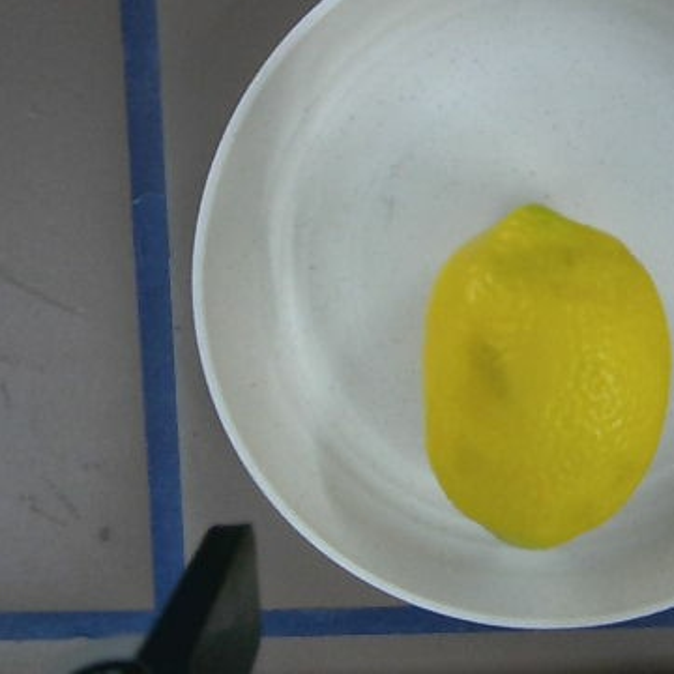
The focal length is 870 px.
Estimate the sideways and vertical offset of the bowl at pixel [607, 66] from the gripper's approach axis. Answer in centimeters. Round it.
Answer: In the gripper's own frame, pointing the fingers straight at the bowl at pixel [607, 66] calls for a shift of 3 cm to the right and 9 cm up.
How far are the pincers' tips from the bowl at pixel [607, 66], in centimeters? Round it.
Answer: The distance from the fingertips to the bowl at pixel [607, 66] is 14 cm.
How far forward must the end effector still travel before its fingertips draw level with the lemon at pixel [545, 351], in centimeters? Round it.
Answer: For the fingertips to be even with the lemon at pixel [545, 351], the arm must advance 5 cm.
